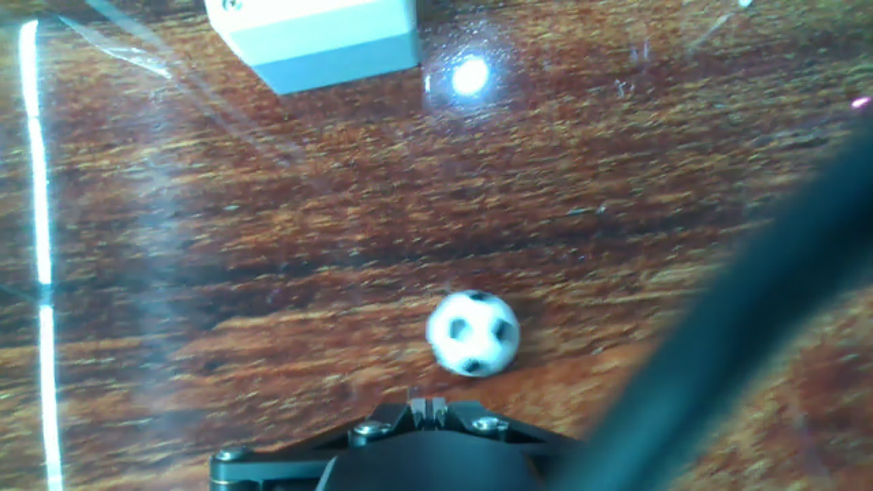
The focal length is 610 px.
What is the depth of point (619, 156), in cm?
28.4
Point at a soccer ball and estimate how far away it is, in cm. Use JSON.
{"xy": [474, 332], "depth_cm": 24.8}
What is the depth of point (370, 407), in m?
0.28
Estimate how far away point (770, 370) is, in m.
0.28
